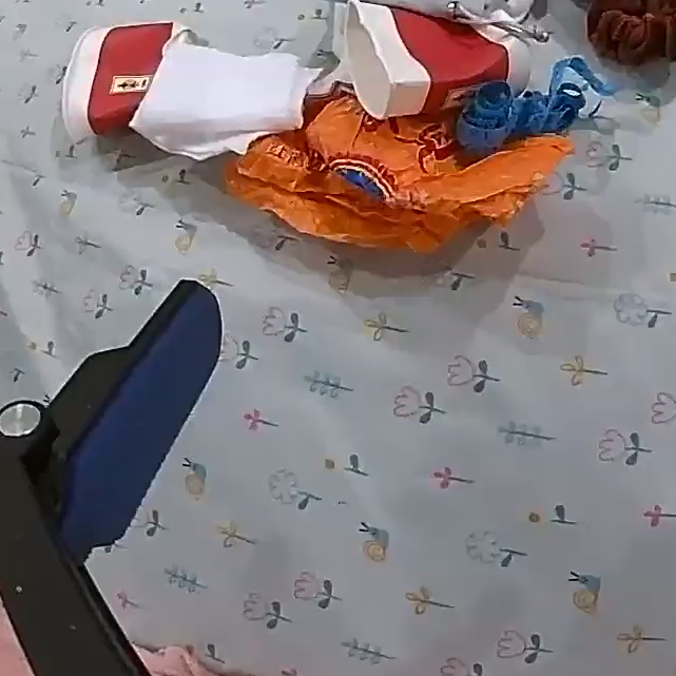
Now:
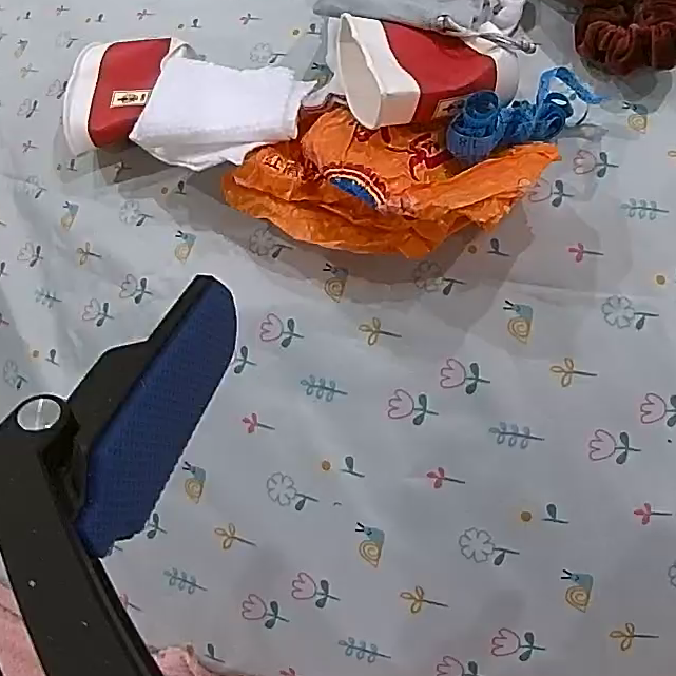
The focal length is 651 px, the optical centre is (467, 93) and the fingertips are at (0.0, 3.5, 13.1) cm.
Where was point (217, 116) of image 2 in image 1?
[220, 104]
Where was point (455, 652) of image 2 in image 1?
[460, 654]
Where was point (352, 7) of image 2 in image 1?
out of view
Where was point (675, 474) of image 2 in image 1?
out of view
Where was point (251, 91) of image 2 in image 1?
[255, 78]
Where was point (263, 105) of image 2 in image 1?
[267, 93]
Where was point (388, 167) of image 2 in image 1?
[397, 158]
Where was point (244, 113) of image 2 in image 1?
[247, 101]
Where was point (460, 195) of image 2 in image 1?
[471, 189]
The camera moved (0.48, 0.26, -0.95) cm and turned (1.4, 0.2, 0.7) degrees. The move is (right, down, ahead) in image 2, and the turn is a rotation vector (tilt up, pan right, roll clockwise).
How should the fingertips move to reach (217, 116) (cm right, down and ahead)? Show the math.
Same point in image 1: (220, 104)
Lens distortion: small
With the camera's turn undone = (220, 104) rotated by (-1.4, -0.2, -0.7) degrees = (217, 123)
Shift in y = 123 - 116 = 7 px, too small to triangulate
Depth ≈ 34.1 cm
Right of the camera ≈ -13.8 cm
Down from the camera ≈ 1.3 cm
From the fingertips = (right, down, depth) - fingertips = (-13.8, 1.3, 34.1) - (0.0, 3.5, 13.1) = (-13.8, -2.2, 21.0) cm
Between the fingers? no
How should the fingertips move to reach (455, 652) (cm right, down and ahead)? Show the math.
Same point in image 1: (460, 654)
Lens distortion: too large to triangulate
Depth ≈ 21.4 cm
Right of the camera ≈ -0.5 cm
Down from the camera ≈ 25.4 cm
From the fingertips = (right, down, depth) - fingertips = (-0.5, 25.4, 21.4) - (0.0, 3.5, 13.1) = (-0.5, 21.9, 8.3) cm
Between the fingers? no
